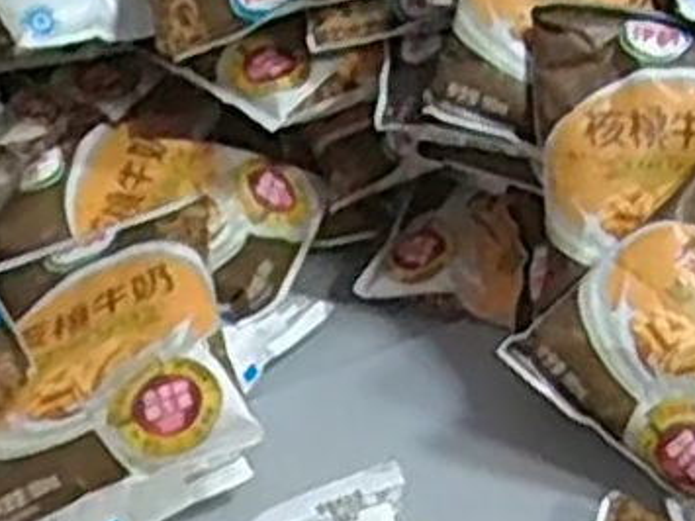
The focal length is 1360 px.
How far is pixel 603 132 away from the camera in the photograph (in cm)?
50.4

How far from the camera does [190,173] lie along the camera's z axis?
584 mm

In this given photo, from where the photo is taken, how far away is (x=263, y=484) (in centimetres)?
51.1

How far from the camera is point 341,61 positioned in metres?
0.58

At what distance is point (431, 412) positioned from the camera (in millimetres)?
531

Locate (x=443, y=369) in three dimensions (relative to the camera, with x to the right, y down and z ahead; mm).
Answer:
(40, 44, 552)

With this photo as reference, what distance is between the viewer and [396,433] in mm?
523

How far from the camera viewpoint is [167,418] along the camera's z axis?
46.5 cm

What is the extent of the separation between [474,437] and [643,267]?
9.3 cm

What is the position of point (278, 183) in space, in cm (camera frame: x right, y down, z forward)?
(-2.8, -3.3, 59.2)

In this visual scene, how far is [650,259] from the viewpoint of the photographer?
493 millimetres

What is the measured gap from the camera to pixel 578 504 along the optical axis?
1.615ft

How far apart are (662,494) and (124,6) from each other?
29.8cm

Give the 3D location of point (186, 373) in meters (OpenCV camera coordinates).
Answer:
(-0.053, 0.038, 0.472)
